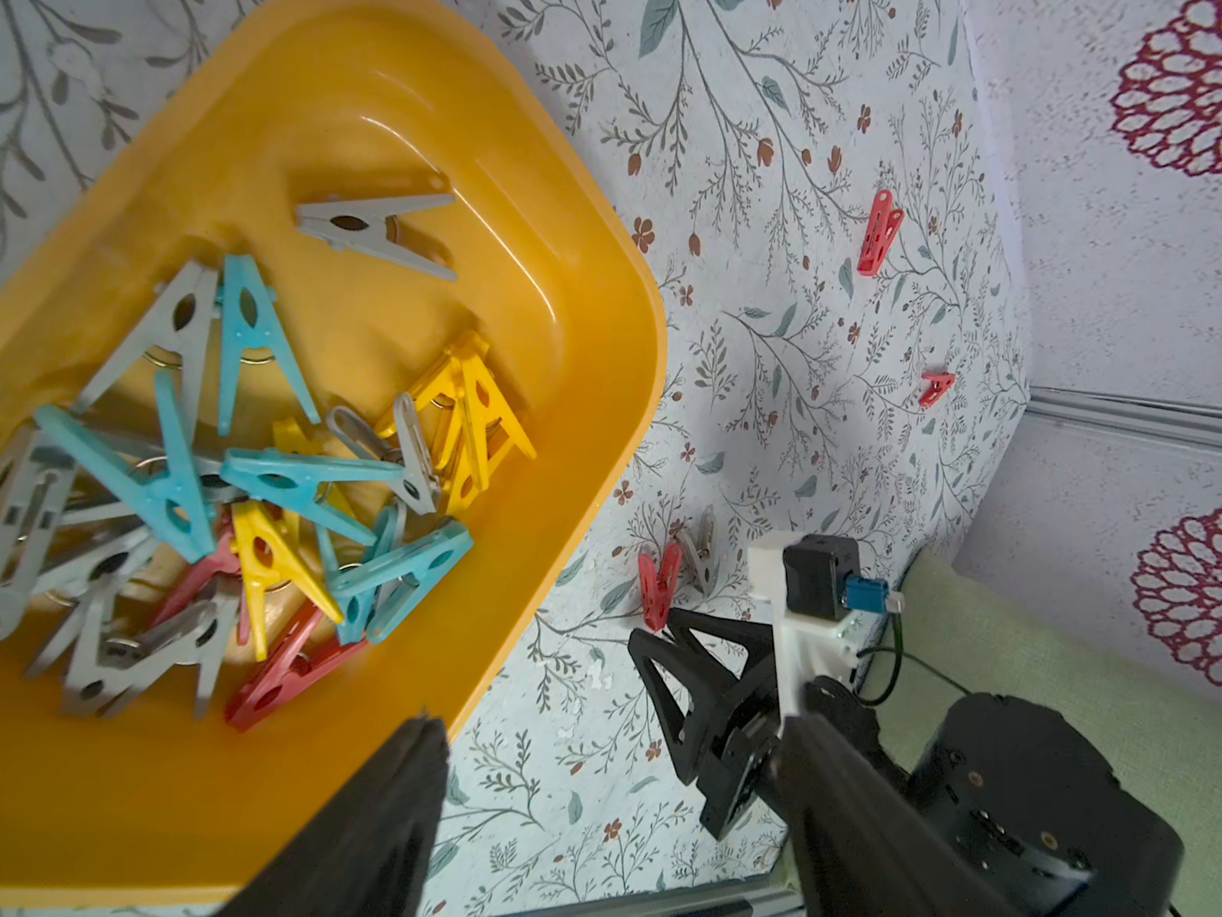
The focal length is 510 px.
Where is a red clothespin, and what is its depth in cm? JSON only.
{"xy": [883, 227], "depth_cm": 39.3}
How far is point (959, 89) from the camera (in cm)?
43.1
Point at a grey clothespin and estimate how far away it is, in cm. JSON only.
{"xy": [353, 224], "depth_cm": 18.1}
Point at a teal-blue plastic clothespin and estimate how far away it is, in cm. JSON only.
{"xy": [165, 498], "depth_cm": 15.6}
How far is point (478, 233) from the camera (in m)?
0.21
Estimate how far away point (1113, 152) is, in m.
0.47
